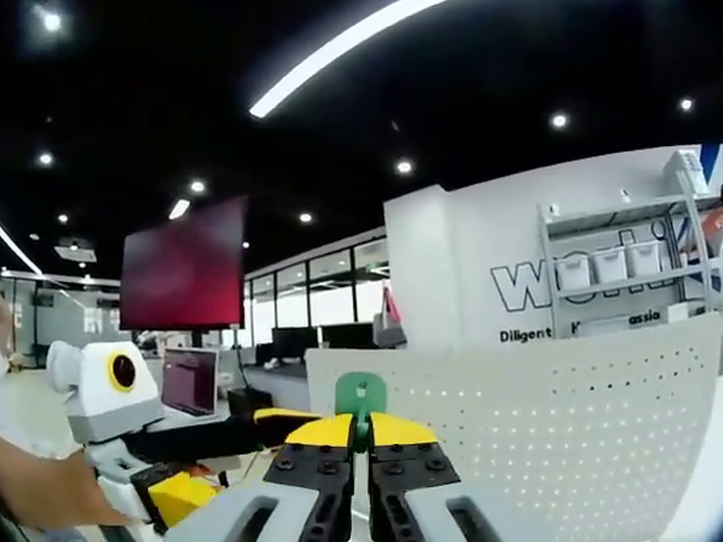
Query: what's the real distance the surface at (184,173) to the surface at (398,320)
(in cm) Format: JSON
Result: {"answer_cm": 305.5}
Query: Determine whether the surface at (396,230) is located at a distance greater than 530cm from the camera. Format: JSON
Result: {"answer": false}
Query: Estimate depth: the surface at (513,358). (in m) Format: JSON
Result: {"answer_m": 0.293}
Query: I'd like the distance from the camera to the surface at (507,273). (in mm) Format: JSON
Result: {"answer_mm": 2449}
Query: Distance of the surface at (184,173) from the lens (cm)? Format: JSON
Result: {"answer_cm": 271.9}
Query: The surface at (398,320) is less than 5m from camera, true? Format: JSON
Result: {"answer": true}
